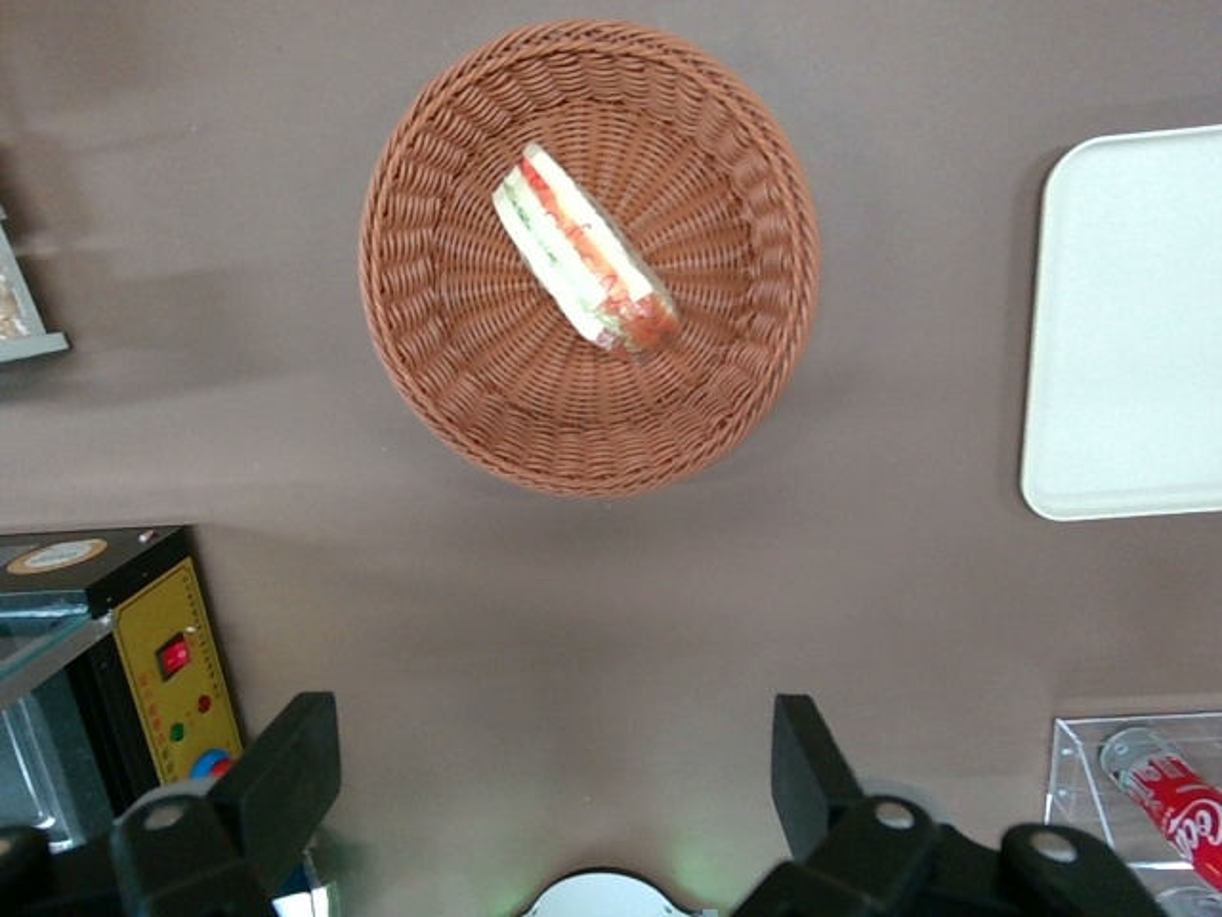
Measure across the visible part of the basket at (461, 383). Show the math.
True size ≈ 29.0 cm
Opposite edges: (359, 258), (818, 258)
Size in pixels = 818 − 359 = 459 px
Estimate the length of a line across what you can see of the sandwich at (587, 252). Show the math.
True size ≈ 5.2 cm
Opposite edges: (544, 287), (615, 230)
Size in pixels = √((615 − 544)² + (287 − 230)²) = 91 px
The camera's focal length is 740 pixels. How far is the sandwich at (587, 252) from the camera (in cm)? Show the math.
Distance from the camera = focal length × true size / size in pixels = 740 × 5.2 / 91 = 42.3 cm
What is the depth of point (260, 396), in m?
0.561
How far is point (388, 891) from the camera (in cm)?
70.5
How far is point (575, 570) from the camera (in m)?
0.593
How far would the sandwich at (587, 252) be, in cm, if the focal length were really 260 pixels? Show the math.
Distance from the camera = focal length × true size / size in pixels = 260 × 5.2 / 91 = 14.9 cm
